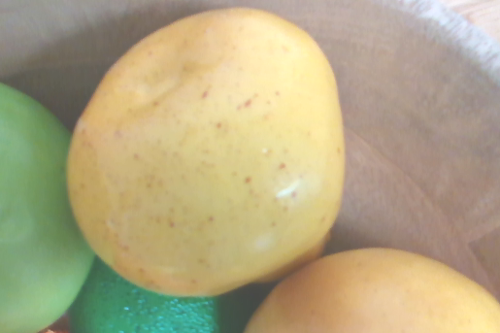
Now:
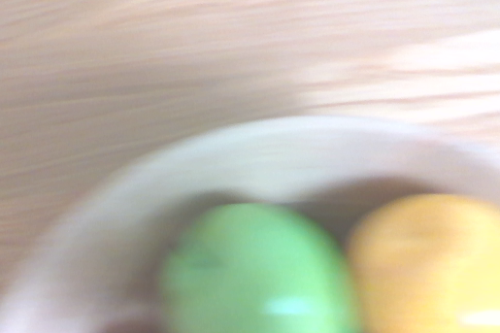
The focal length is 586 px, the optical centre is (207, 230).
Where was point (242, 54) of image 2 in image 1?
out of view
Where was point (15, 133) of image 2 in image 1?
out of view
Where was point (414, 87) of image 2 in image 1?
out of view
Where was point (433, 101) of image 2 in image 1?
out of view
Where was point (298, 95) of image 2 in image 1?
out of view
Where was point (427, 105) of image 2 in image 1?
out of view
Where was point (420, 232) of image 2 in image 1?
[187, 67]
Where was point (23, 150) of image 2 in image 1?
out of view
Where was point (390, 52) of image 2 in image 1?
out of view
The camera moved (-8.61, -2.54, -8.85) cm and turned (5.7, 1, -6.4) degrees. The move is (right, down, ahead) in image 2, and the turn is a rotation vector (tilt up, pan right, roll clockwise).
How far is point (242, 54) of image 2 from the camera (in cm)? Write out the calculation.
In image 1: out of view, so can't triangulate
Depth by eye ~ 37.2 cm
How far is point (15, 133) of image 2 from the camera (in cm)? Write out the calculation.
In image 1: out of view, so can't triangulate
Depth by eye ~ 38.1 cm
